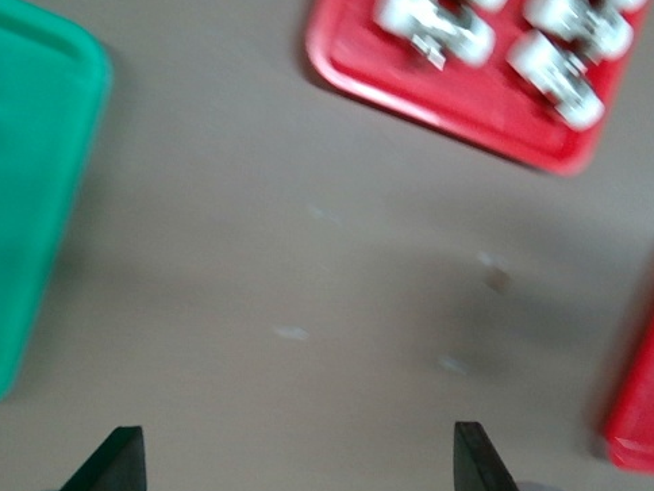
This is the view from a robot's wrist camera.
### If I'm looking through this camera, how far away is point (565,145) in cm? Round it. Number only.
58

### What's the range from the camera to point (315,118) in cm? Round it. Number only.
50

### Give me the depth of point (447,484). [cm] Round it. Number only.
67

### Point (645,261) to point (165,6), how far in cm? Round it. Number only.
64

